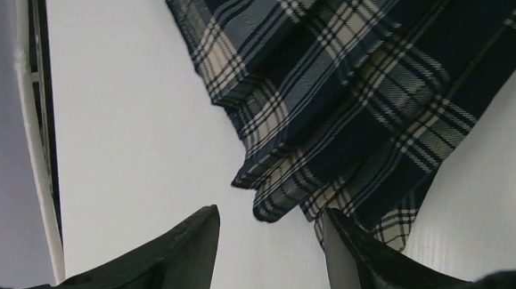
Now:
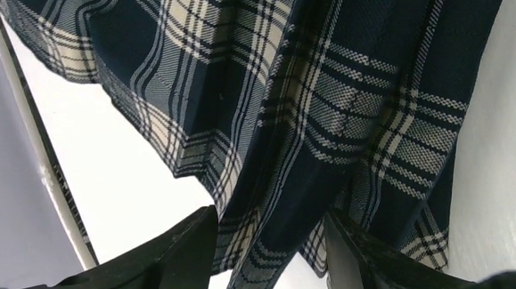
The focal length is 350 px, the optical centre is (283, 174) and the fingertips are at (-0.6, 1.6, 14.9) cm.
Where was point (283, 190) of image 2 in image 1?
[336, 137]
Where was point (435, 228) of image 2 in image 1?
[412, 205]
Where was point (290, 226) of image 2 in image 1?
[334, 164]
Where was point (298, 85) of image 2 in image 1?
[371, 67]
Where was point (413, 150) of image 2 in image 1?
[433, 139]
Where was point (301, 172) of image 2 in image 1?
[358, 127]
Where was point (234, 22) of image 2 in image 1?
out of view
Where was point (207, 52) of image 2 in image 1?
[300, 13]
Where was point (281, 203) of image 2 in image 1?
[331, 145]
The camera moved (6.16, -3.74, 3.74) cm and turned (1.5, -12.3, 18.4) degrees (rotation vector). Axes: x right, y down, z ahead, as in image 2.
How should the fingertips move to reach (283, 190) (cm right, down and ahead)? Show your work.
Same point in image 1: (336, 137)
Lens distortion: small
Without the rotation = (336, 137) rotated by (-1.5, 12.3, -18.4) degrees = (401, 116)
Disparity in x = 401 − 283 = 118 px
Pixels from centre = 401 − 283 = 118 px
Depth = (focal length × move right − pixels from centre × move ahead) / disparity = (350 × 6.16 − 118 × 3.74) / 118 = (2156 − 441.32) / 118 = 1714.68 / 118 = 14.5 cm
Right of the camera = (x − centre x) × depth / focal length = (283 − 283) × 14.5 / 350 = 0.0 cm
Down from the camera = (y − centre y) × depth / focal length = (190 − 174) × 14.5 / 350 = 0.7 cm
From the fingertips = (right, down, depth) − fingertips = (0.0, 0.7, 14.5) − (-0.6, 1.6, 14.9) = (0.6, -0.9, -0.4) cm
Between the fingers? maybe
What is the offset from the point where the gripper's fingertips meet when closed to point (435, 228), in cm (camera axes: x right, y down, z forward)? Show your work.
Same point in image 1: (412, 205)
Lens distortion: small
Without the rotation = (412, 205) rotated by (-1.5, 12.3, -18.4) degrees = (511, 158)
Disparity in x = 511 − 435 = 76 px
Pixels from centre = 511 − 283 = 228 px
Depth = (focal length × move right − pixels from centre × move ahead) / disparity = (350 × 6.16 − 228 × 3.74) / 76 = (2156 − 852.72) / 76 = 1303.28 / 76 = 17.1 cm
Right of the camera = (x − centre x) × depth / focal length = (435 − 283) × 17.1 / 350 = 7.4 cm
Down from the camera = (y − centre y) × depth / focal length = (228 − 174) × 17.1 / 350 = 2.6 cm
From the fingertips = (right, down, depth) − fingertips = (7.4, 2.6, 17.1) − (-0.6, 1.6, 14.9) = (8.0, 1.0, 2.2) cm
Between the fingers? no
